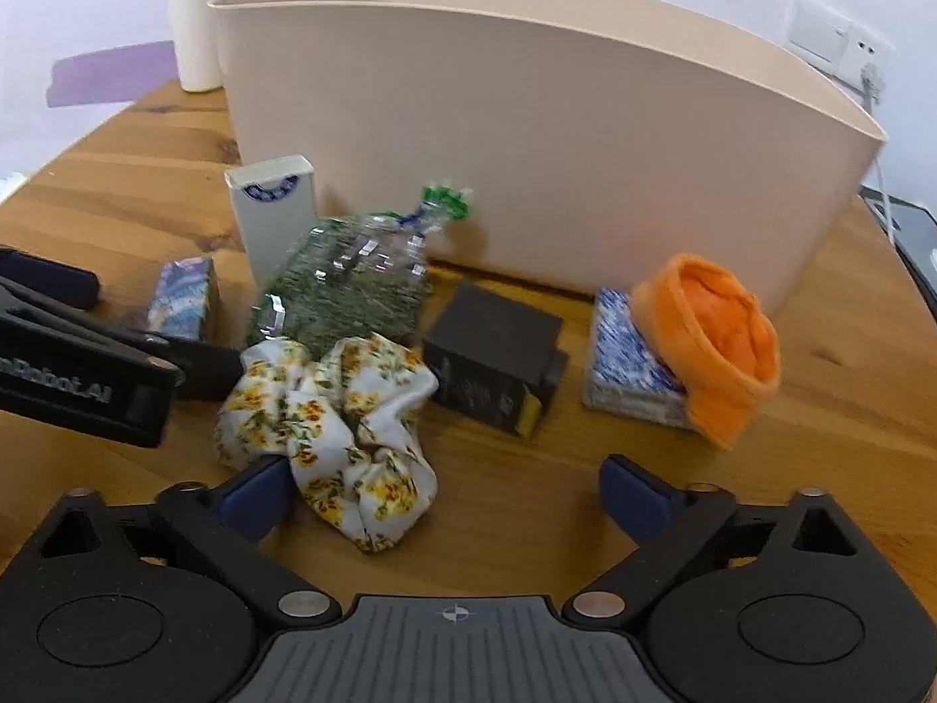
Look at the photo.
Horizontally in the image, is the orange cloth at (712,336) on the left or the right of the black box at (492,356)?
Right.
Hey, quick question: would the black box at (492,356) be too wide for the gripper if the fingers open to 2.1 cm? Answer yes or no.
Yes.
